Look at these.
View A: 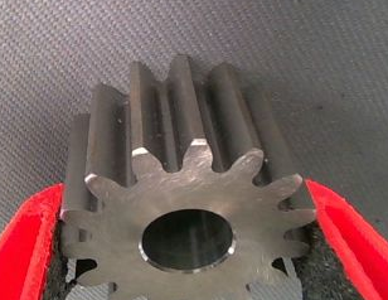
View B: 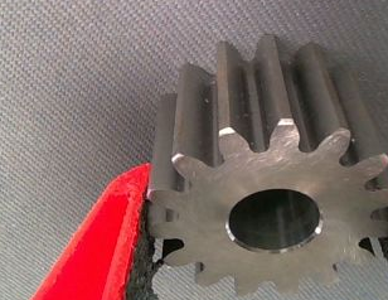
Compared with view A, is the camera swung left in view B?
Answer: yes
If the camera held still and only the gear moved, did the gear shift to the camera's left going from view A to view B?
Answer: no
